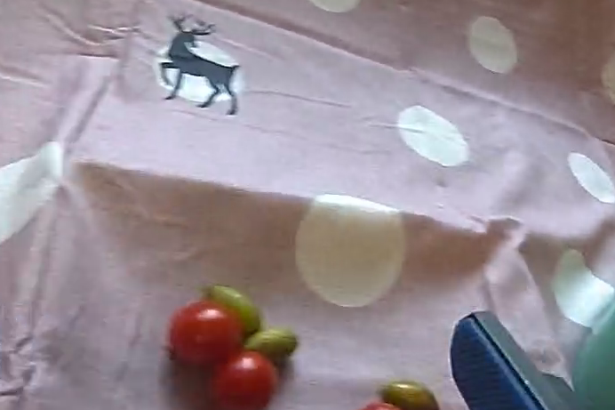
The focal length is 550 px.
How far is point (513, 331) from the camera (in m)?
0.27
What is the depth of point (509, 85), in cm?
51.9
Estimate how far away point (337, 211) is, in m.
0.30
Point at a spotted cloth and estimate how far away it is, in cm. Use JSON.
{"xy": [453, 92], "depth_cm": 49.0}
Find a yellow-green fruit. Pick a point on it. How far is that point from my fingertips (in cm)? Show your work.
Where the fingertips would meet: pixel (229, 304), depth ≈ 13.1 cm
Yellow-green fruit: pixel (227, 296), depth ≈ 25.9 cm
Forward = object depth - fingertip depth = 25.9 - 13.1 = 12.8 cm
Right of the fingertips ≈ -0.2 cm
Down from the fingertips ≈ 3.0 cm
Distance = √(forward² + right² + down²) = √(12.8² + (-0.2)² + 3.0²) = 13.1 cm
